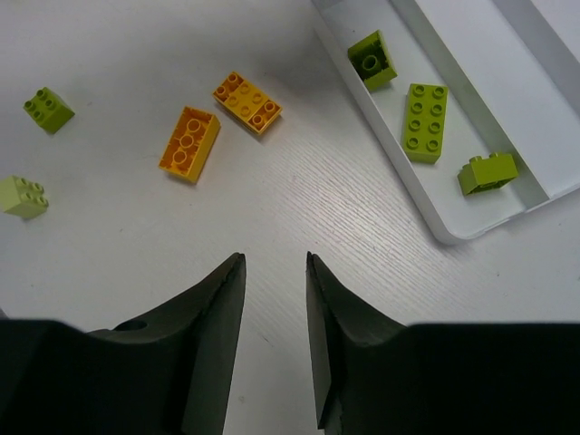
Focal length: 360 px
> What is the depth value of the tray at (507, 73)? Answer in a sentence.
It's roughly 0.316 metres from the lens.
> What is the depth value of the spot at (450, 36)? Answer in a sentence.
It's roughly 0.330 metres from the lens.
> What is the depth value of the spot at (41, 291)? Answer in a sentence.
It's roughly 0.335 metres from the lens.
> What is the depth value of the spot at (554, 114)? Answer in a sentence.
It's roughly 0.304 metres from the lens.
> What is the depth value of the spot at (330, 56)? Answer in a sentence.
It's roughly 0.342 metres from the lens.
